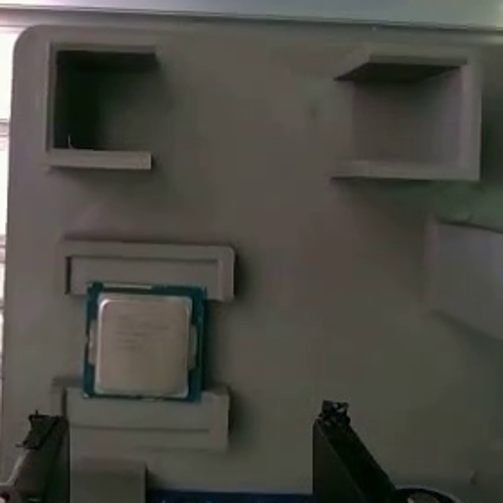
Query: What is the depth value of the small square cpu? Report lengths in millimeters.
Result: 225
Query: How far should the jaws open to grab the small square cpu? Report lengths in millimeters.
Result: 37
